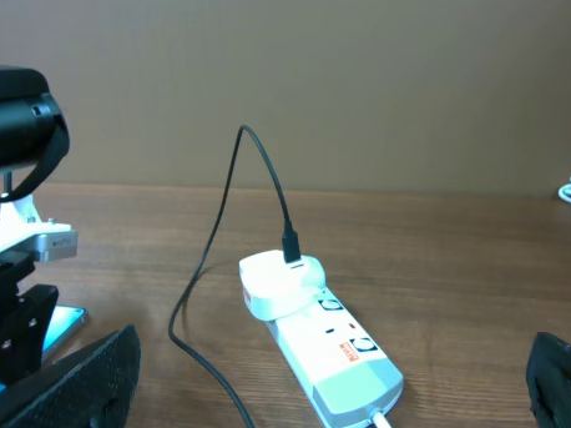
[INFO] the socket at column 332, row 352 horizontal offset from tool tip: 0.2 cm left
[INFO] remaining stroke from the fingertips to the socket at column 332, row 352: 16.0 cm
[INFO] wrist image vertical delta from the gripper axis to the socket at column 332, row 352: 16.0 cm down
